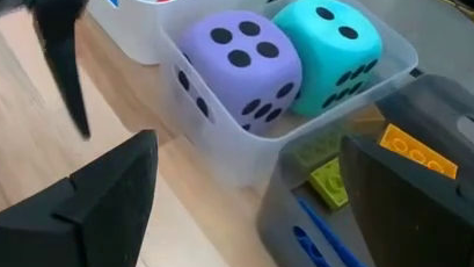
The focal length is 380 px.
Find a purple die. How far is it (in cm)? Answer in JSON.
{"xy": [243, 71], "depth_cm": 26.4}
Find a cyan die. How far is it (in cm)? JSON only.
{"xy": [336, 47], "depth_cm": 29.9}
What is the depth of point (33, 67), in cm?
33.6
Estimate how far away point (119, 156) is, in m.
0.087
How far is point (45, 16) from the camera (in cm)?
18.4
